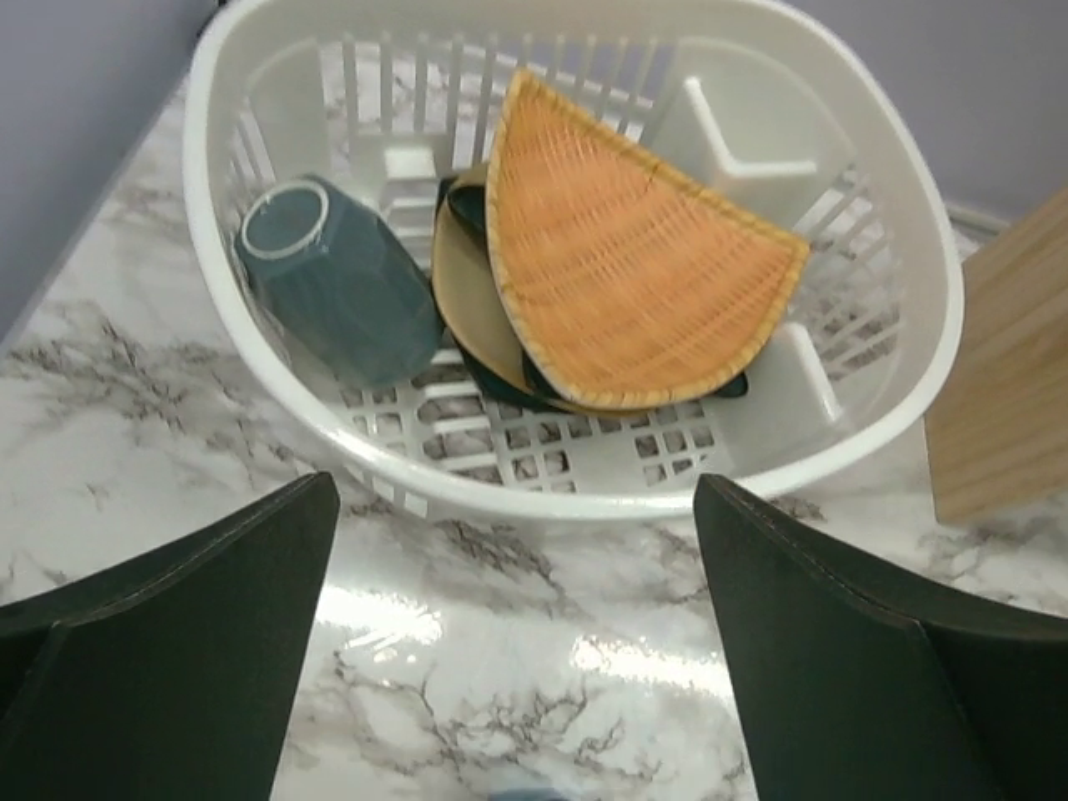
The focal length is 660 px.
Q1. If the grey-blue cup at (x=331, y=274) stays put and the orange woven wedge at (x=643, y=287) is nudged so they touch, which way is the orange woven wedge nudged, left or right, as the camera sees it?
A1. Left

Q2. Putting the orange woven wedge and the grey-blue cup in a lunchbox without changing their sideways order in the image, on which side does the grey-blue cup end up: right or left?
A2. Left

